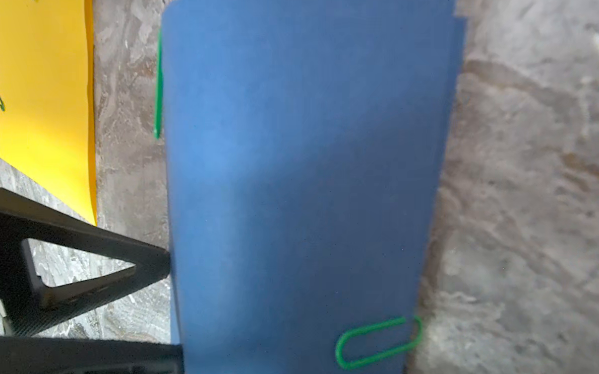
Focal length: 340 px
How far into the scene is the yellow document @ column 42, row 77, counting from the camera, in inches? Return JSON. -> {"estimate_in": 9.2}
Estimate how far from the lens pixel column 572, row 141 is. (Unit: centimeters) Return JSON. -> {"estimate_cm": 7.3}
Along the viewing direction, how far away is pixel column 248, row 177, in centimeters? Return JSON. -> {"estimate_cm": 7.3}
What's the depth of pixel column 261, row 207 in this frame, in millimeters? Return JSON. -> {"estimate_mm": 73}
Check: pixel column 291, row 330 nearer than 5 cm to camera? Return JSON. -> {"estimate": false}
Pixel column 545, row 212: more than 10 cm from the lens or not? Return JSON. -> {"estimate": false}
